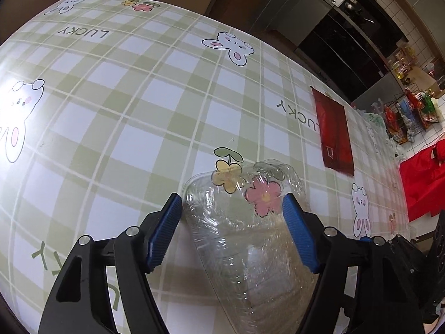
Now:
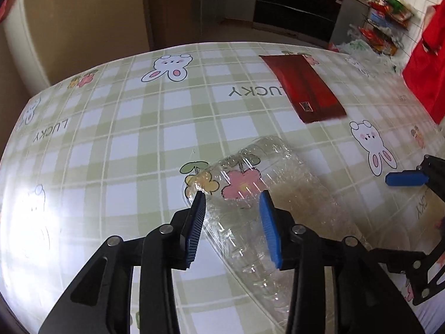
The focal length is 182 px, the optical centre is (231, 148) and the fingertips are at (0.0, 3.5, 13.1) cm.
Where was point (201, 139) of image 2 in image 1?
[243, 132]
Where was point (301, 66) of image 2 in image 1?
[339, 116]
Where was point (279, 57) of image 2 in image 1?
[325, 97]
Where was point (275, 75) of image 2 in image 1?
[316, 110]
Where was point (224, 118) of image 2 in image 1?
[267, 124]
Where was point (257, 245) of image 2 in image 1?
[250, 258]
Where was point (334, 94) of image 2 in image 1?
[352, 154]
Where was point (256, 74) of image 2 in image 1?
[301, 100]
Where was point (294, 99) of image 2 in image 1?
[324, 141]
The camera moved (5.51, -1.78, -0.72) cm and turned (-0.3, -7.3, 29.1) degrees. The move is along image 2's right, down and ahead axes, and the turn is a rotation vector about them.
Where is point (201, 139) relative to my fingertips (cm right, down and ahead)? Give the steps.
Match in image 1: (243, 132)
Lens distortion: small
Corrected for the turn = (243, 132) rotated by (0.3, 7.3, -29.1) degrees = (256, 121)
Shift in x = 256 - 201 = 55 px
Pixels from centre = 256 - 231 = 25 px
Depth = (focal length * move right - pixels from centre * move ahead) / shift = (182 * 5.51 - 25 * (-0.72)) / 55 = (1002.82 - (-18)) / 55 = 1020.82 / 55 = 18.6 cm
Right of the camera = (x - centre x) * depth / focal length = (201 - 231) * 18.6 / 182 = -3.1 cm
Down from the camera = (y - centre y) * depth / focal length = (139 - 148) * 18.6 / 182 = -0.9 cm
From the fingertips = (right, down, depth) - fingertips = (-3.1, -0.9, 18.6) - (0.0, 3.5, 13.1) = (-3.1, -4.4, 5.5) cm
Between the fingers? no
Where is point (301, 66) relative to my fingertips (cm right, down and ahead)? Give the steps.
Match in image 1: (339, 116)
Lens distortion: too large to triangulate
Depth by eye ≈ 25.1 cm
Right of the camera ≈ 11.2 cm
Down from the camera ≈ -13.0 cm
From the fingertips = (right, down, depth) - fingertips = (11.2, -13.0, 25.1) - (0.0, 3.5, 13.1) = (11.2, -16.5, 12.0) cm
Between the fingers? no
